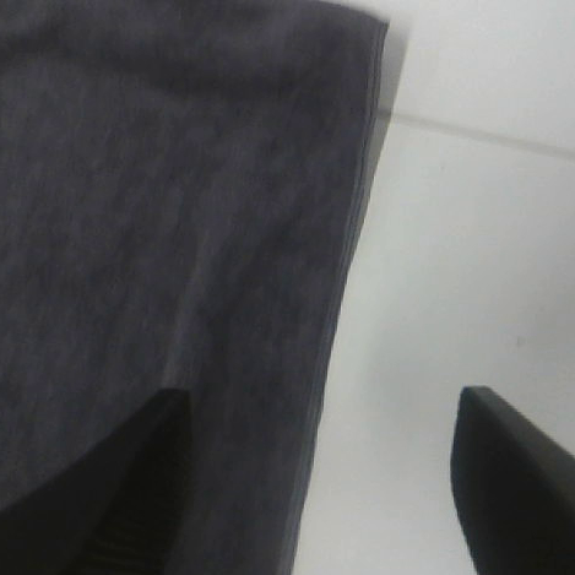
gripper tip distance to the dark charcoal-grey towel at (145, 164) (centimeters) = 19.2
